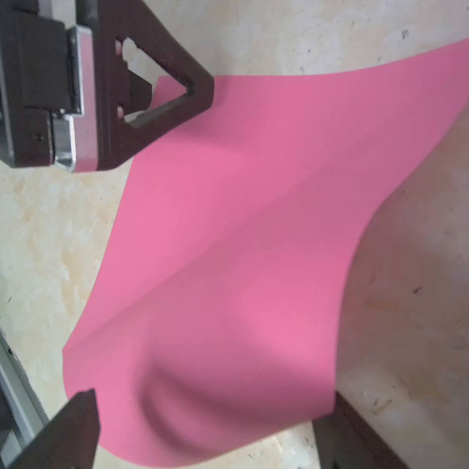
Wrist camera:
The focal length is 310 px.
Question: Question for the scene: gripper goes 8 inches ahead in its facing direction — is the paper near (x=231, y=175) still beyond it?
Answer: No.

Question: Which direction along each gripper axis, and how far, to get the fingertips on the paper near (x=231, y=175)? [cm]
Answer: Right 1.1 centimeters, up 3.2 centimeters and forward 9.7 centimeters.

